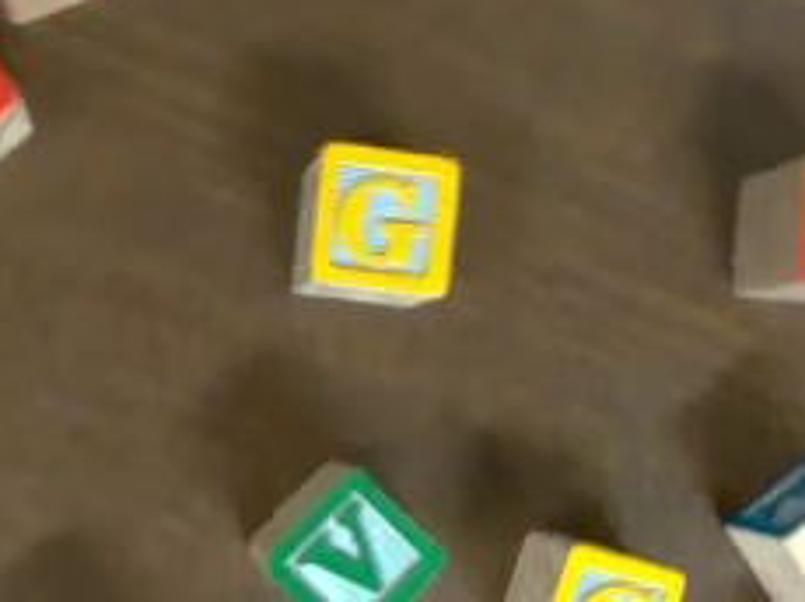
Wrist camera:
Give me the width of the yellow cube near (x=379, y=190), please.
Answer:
33 mm.
